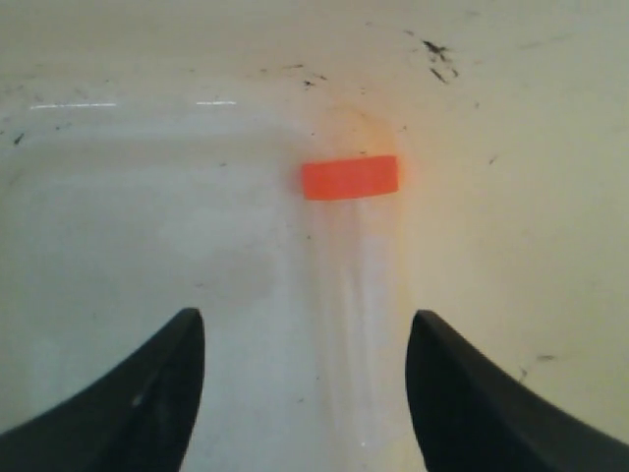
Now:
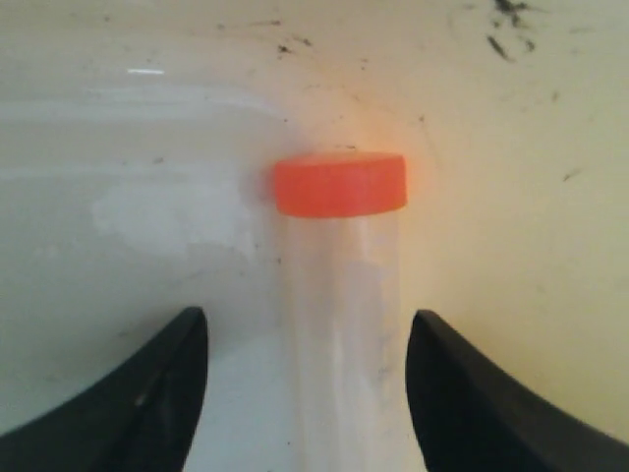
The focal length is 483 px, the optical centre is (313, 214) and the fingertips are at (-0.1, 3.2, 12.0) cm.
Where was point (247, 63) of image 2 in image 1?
[283, 94]
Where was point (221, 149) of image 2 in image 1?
[267, 158]
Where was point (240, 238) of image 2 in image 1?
[278, 220]
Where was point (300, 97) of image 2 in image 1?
[322, 117]
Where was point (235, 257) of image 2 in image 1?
[277, 232]
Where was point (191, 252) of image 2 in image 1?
[245, 230]
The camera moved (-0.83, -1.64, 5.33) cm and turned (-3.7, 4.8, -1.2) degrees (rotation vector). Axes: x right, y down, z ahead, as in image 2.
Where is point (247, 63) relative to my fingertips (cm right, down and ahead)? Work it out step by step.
Same point in image 1: (283, 94)
Lens distortion: small
With the camera's turn undone = (283, 94) rotated by (3.7, -4.8, 1.2) degrees = (244, 58)
Disparity in y = 58 - 63 = -5 px, too small to triangulate
Depth ≈ 11.8 cm
Right of the camera = (x - centre x) × depth / focal length = (247 - 313) × 11.8 / 483 = -1.6 cm
Down from the camera = (y - centre y) × depth / focal length = (63 - 214) × 11.8 / 483 = -3.7 cm
From the fingertips = (right, down, depth) - fingertips = (-1.6, -3.7, 11.8) - (-0.1, 3.2, 12.0) = (-1.5, -6.9, -0.2) cm
Between the fingers? no
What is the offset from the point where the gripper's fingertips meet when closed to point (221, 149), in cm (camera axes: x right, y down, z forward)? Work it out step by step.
Same point in image 1: (267, 158)
Lens distortion: small
With the camera's turn undone = (267, 158) rotated by (3.7, -4.8, 1.2) degrees = (227, 124)
Disparity in y = 124 - 149 = -25 px
Pixels from centre = 124 - 214 = -90 px
Depth = (focal length × move down - pixels from centre × move ahead) / disparity = (483 × (-1.64) - (-90) × 5.33) / (-25) = (-792.12 - (-479.7)) / (-25) = -312.42 / (-25) = 12.5 cm
Right of the camera = (x - centre x) × depth / focal length = (221 - 313) × 12.5 / 483 = -2.4 cm
Down from the camera = (y - centre y) × depth / focal length = (149 - 214) × 12.5 / 483 = -1.7 cm
From the fingertips = (right, down, depth) - fingertips = (-2.4, -1.7, 12.5) - (-0.1, 3.2, 12.0) = (-2.3, -4.9, 0.5) cm
Between the fingers? no
